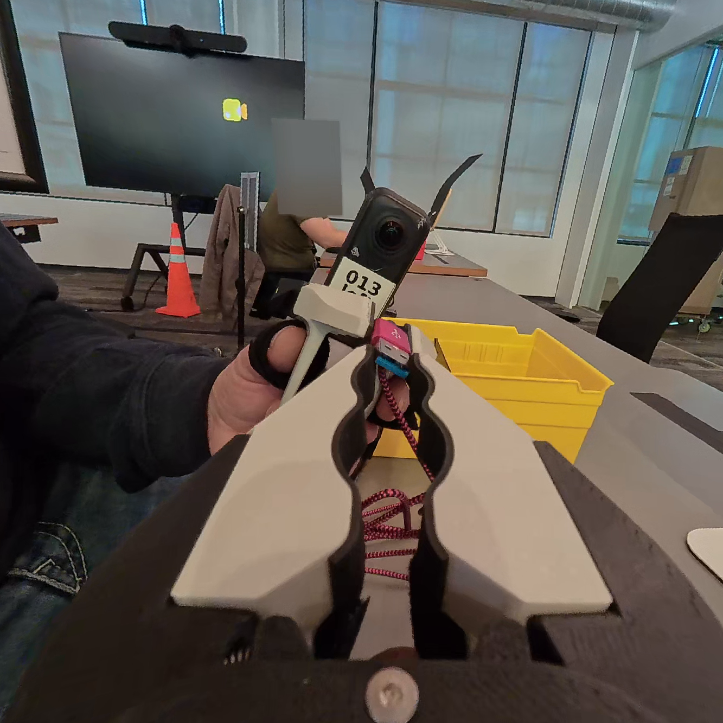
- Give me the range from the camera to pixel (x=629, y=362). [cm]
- 83.4 cm
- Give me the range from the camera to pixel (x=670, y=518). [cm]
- 36.7 cm
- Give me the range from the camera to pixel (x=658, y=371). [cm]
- 79.0 cm
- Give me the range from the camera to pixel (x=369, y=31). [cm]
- 471.7 cm
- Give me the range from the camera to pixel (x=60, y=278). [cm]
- 473.2 cm
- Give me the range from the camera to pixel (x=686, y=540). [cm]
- 33.9 cm
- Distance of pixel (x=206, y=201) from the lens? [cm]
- 376.2 cm
